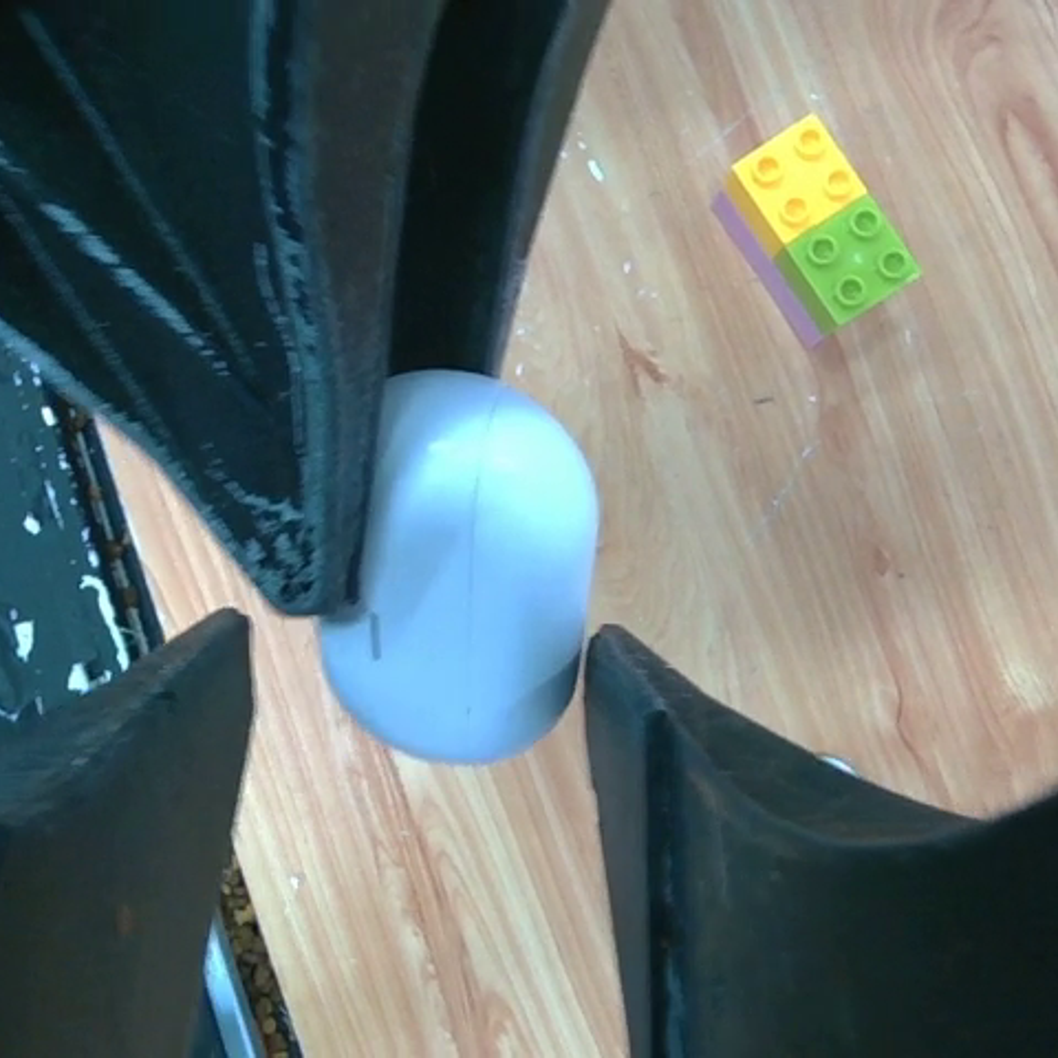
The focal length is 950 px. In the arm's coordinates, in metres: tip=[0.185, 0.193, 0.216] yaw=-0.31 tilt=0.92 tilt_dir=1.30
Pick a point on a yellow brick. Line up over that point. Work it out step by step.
Yellow brick: pixel (796, 181)
Spot straight below the gripper: (415, 638)
Offset right in the image ≈ 0.109 m
Offset up in the image ≈ 0.135 m
Image right, in the arm's axes = (cos(yaw), sin(yaw)) = (cos(-0.31), sin(-0.31)) = (0.952, -0.305)
Image up, in the arm's axes = (-sin(yaw), cos(yaw)) = (0.305, 0.952)
Move = offset right × image right + offset up × image up = 0.109 × (0.952, -0.305) + 0.135 × (0.305, 0.952) = (0.145, 0.095) m
Target = tip + move = (0.185, 0.193) + (0.145, 0.095) = (0.330, 0.288) m
Distance to move = √(0.145² + 0.095²) = 0.173 m
Already lined up (within 0.02 m)? 0.173 ≥ 0.02, so no
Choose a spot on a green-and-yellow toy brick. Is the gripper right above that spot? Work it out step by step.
Green-and-yellow toy brick: pixel (849, 263)
Spot straight below the gripper: (415, 638)
Offset right in the image ≈ 0.126 m
Offset up in the image ≈ 0.108 m
Image right, in the arm's axes = (cos(yaw), sin(yaw)) = (cos(-0.31), sin(-0.31)) = (0.952, -0.305)
Image up, in the arm's axes = (-sin(yaw), cos(yaw)) = (0.305, 0.952)
Move = offset right × image right + offset up × image up = 0.126 × (0.952, -0.305) + 0.108 × (0.305, 0.952) = (0.153, 0.064) m
Target = tip + move = (0.185, 0.193) + (0.153, 0.064) = (0.338, 0.257) m
Distance to move = √(0.153² + 0.064²) = 0.166 m
Lined up (within 0.02 m)? 0.166 ≥ 0.02, so no
